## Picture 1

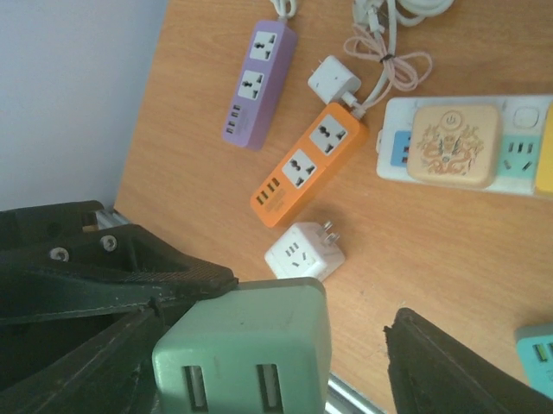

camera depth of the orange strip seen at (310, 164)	37.5 cm
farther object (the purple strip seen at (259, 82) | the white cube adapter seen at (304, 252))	The purple strip
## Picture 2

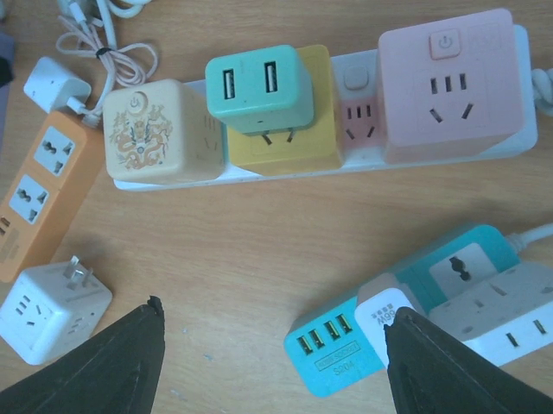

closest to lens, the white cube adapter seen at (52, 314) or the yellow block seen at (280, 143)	The yellow block
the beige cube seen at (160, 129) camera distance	19.7 cm
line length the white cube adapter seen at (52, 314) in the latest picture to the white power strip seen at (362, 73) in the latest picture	28.5 cm
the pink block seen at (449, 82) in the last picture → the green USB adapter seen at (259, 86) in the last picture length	9.2 cm
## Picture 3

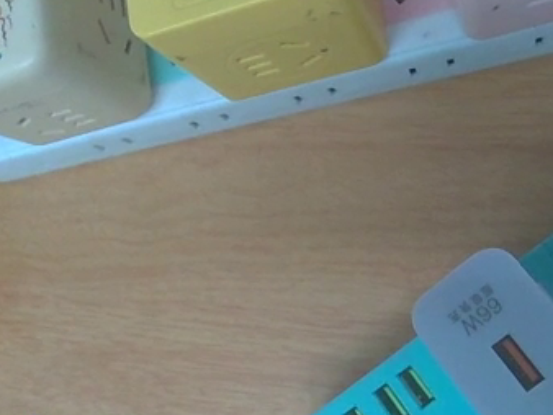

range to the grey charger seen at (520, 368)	13.7 cm
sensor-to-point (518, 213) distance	21.7 cm
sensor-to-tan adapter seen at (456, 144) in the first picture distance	24.1 cm
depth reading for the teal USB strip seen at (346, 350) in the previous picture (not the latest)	22.4 cm
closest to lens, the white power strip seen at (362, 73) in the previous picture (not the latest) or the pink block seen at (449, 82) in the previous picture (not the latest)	The pink block
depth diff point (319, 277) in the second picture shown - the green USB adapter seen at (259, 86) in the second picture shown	12.4 cm
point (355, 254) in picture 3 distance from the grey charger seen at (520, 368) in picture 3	10.3 cm
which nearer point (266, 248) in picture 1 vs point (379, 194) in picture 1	Point (379, 194) in picture 1
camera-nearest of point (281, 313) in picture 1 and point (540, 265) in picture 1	Point (281, 313) in picture 1
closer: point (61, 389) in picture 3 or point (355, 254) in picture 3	Point (355, 254) in picture 3
